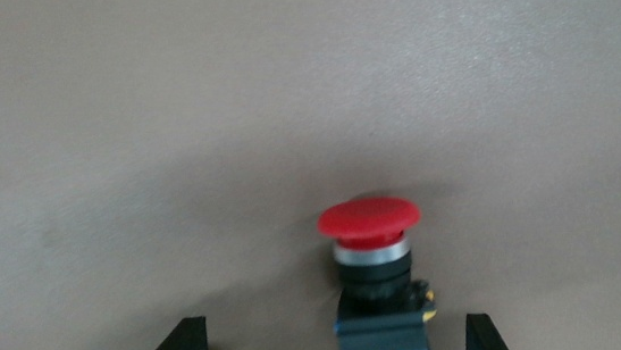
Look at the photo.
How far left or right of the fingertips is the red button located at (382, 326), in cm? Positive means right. +1.7
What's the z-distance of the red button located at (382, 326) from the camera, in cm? 16.7
